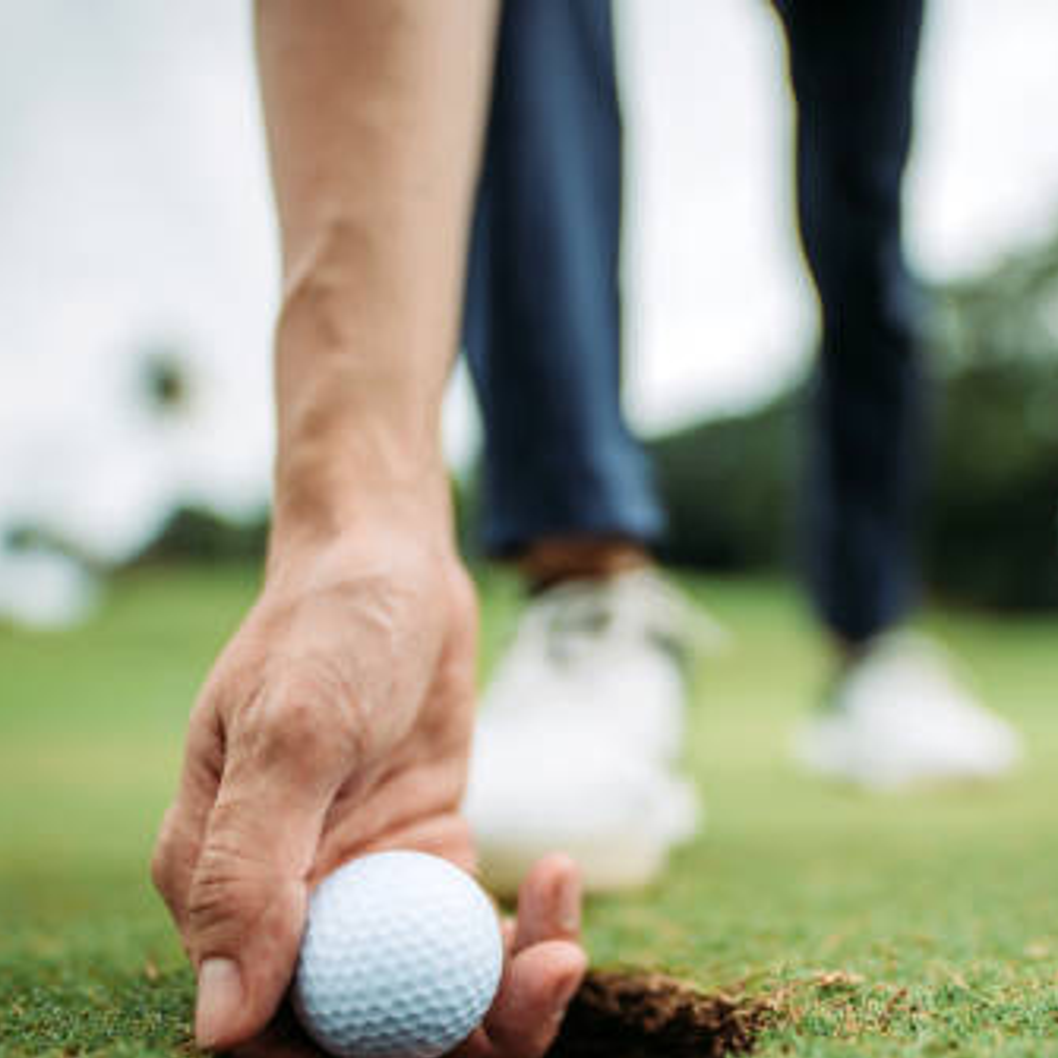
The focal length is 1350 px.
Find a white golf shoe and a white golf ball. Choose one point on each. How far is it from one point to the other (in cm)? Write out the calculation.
White golf shoe: pixel (589, 734), depth ≈ 46.7 cm
White golf ball: pixel (396, 961), depth ≈ 27.0 cm
Difference across the image ≈ 3.7 cm
Depth difference = 46.7 − 27.0 = 19.7 cm
Straight-line distance = √(difference across the image² + depth difference²) = √(3.7² + 19.7²) = 20.0 cm
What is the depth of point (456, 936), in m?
0.28
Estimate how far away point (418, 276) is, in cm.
30.8
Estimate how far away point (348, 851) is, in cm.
29.7
